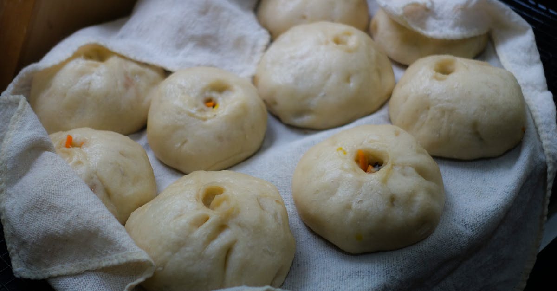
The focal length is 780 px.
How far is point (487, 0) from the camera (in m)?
0.535
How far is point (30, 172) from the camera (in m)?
0.415
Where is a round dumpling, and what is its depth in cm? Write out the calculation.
Position in the image: (368, 189)
Opposite edges: (292, 183), (443, 196)
Span in the image = sqrt((443 - 292)^2 + (196 - 183)^2) = 152 px
Real span ≈ 8.5 cm
Distance = focal length * real span / span in the image = 780 * 8.5 / 152 = 43.6 cm
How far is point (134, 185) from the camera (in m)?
0.449
